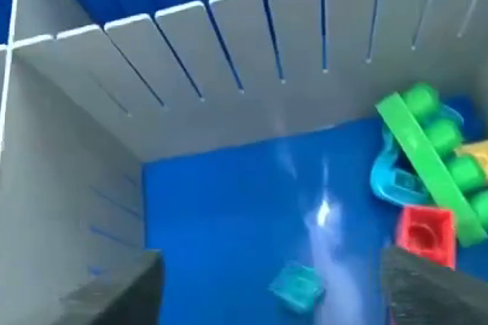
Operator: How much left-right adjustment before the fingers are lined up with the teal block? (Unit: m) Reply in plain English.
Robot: Close to 0.04 meters right.
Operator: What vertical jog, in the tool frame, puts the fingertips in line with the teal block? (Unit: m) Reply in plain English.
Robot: Approximately 0.12 meters down.
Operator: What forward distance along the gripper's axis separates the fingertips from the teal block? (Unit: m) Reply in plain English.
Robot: Something like 0.18 meters.
